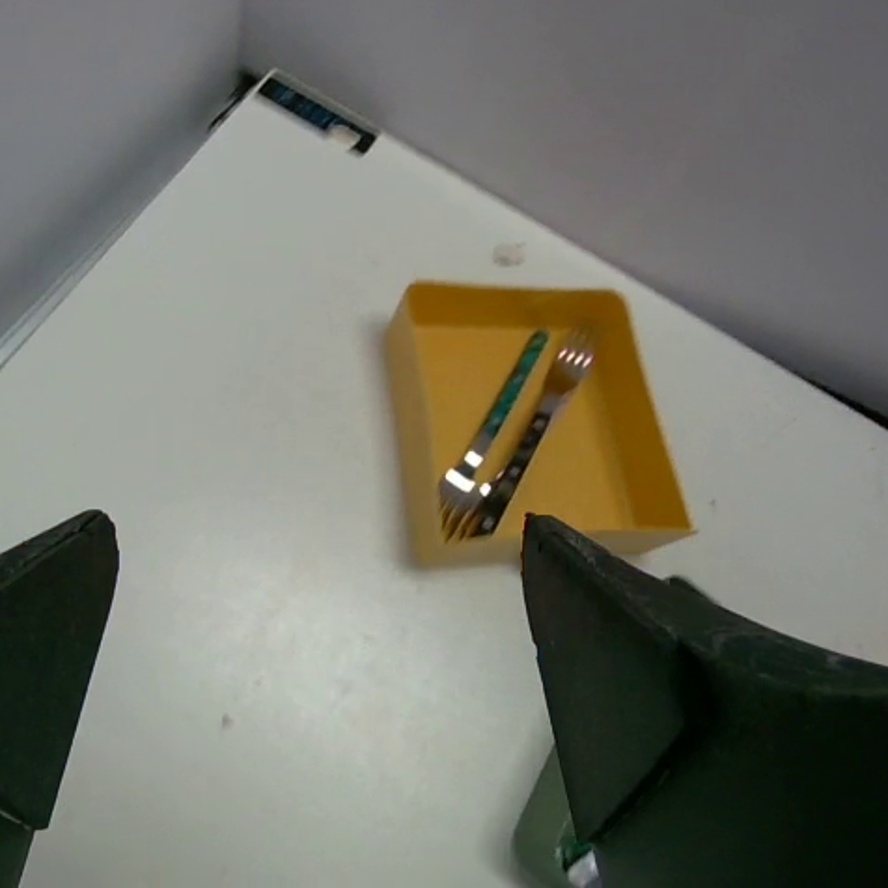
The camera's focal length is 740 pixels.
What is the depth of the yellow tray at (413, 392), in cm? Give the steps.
Real size ≈ 19.3 cm
Edges: (396, 435), (653, 401)
Apparent size = √((653 − 396)² + (435 − 401)²) = 259 px
Depth = focal length × real size ÷ apparent size = 740 × 19.3 ÷ 259 = 55.1 cm
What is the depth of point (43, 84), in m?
0.45
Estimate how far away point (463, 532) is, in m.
0.52
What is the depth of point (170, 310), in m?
0.54
